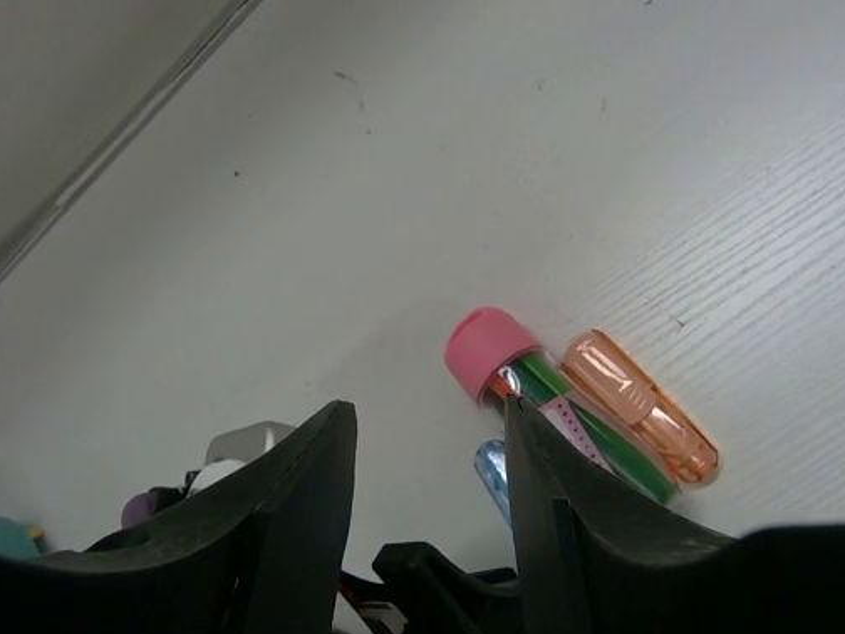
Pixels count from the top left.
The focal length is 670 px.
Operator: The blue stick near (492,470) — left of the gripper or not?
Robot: no
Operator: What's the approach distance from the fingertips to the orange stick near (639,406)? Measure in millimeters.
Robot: 83 millimeters
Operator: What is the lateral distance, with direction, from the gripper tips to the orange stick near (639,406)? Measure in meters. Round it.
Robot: right by 0.09 meters
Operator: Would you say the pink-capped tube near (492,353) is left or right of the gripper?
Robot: right
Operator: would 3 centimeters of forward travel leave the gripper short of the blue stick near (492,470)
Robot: yes
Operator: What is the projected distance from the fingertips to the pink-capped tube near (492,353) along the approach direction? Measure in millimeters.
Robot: 107 millimeters
